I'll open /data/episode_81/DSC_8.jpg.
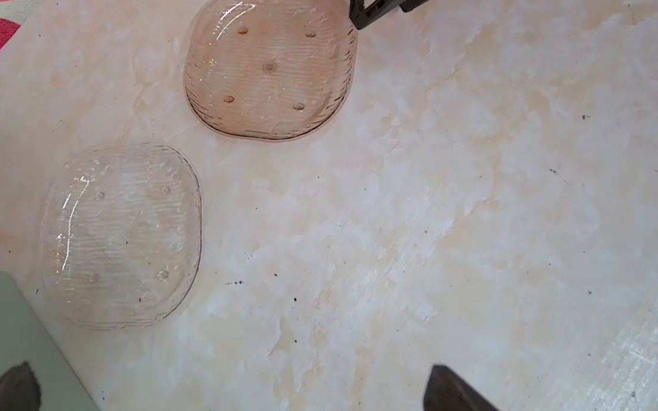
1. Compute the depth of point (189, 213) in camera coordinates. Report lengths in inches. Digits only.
12.7
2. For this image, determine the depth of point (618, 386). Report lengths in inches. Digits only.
12.0
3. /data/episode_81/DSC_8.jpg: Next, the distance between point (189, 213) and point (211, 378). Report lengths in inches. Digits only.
4.6
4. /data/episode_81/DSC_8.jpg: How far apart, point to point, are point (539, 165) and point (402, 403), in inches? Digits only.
7.2
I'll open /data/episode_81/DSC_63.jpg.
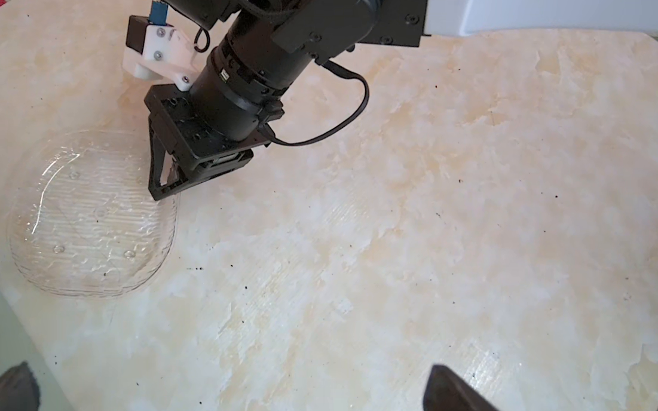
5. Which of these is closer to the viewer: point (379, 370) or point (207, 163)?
point (207, 163)
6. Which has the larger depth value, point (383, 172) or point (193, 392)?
point (383, 172)
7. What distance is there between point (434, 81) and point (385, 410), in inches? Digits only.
12.5
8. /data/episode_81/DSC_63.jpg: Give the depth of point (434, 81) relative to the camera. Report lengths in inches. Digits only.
19.1
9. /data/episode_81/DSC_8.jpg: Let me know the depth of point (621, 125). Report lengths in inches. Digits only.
13.2
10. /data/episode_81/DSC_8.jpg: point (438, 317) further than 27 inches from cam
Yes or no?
no
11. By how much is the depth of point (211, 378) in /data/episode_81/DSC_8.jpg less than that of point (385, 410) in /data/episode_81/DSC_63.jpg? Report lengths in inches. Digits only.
2.6
